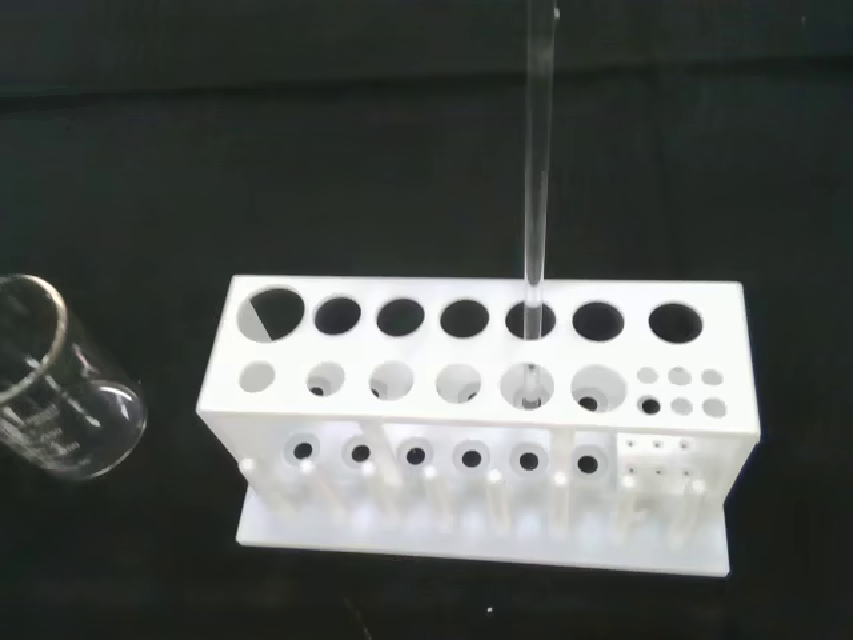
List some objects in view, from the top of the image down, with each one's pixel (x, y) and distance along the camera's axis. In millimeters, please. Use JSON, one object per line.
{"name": "clear glass rod", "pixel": [540, 140], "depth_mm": 275}
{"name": "clear glass beaker", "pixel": [67, 408], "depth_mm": 381}
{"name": "white test tube rack", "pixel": [400, 416], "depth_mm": 331}

